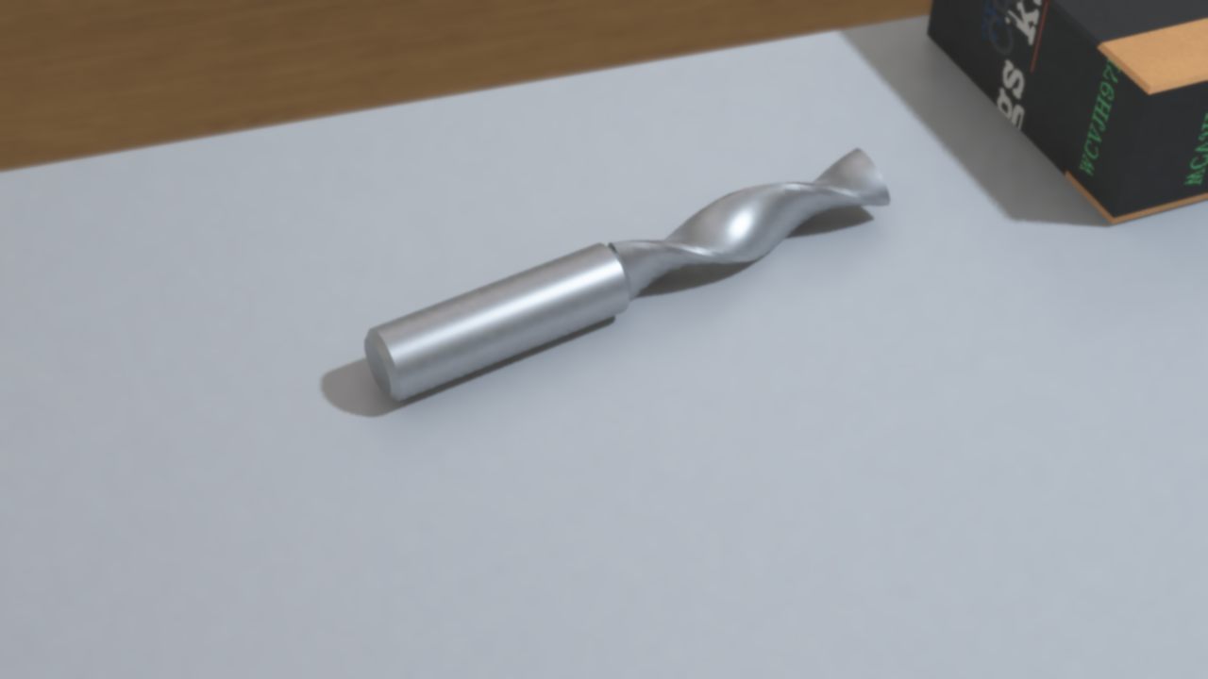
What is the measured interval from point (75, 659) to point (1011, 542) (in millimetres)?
137

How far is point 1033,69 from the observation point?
305 mm

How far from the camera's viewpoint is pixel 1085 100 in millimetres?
291

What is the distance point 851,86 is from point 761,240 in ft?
0.199

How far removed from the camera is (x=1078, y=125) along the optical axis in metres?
0.296

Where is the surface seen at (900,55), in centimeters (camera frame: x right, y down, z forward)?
(6.3, -6.0, 33.6)

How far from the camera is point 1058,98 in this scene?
30.0 cm

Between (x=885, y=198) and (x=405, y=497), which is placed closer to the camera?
(x=405, y=497)

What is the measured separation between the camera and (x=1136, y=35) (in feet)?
0.937

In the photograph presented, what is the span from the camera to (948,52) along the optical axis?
1.092 feet

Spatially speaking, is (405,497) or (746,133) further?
(746,133)

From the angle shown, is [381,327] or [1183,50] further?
[1183,50]

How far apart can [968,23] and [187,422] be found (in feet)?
0.570

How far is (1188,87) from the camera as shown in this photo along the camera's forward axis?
27.6 centimetres

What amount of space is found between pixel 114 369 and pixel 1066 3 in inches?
7.17

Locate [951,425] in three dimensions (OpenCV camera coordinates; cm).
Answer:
(5.6, 1.4, 25.7)

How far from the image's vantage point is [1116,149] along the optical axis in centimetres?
28.6

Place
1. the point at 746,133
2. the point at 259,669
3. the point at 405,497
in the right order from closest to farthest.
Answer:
the point at 259,669, the point at 405,497, the point at 746,133

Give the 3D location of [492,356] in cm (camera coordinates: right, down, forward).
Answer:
(-1.8, 0.3, 26.1)

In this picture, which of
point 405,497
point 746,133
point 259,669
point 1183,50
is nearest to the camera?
point 259,669

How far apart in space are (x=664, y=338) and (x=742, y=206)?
29 mm

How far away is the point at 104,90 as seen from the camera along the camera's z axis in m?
1.841

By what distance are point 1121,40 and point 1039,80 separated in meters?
0.022
